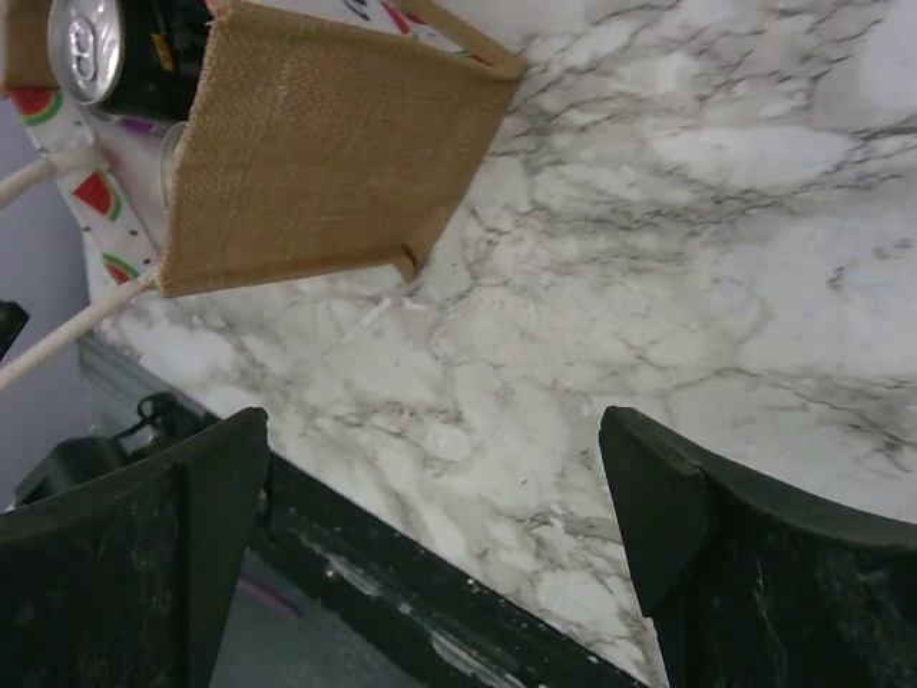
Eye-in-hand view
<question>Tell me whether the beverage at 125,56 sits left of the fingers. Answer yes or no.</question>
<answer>yes</answer>
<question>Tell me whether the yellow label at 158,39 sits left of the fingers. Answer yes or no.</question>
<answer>yes</answer>
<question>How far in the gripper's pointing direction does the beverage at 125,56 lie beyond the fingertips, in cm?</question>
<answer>17.1 centimetres</answer>
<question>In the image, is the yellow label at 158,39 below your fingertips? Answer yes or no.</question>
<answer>no</answer>
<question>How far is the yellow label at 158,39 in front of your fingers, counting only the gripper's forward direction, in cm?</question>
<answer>18.4 centimetres</answer>
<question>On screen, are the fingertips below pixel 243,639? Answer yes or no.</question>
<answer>no</answer>
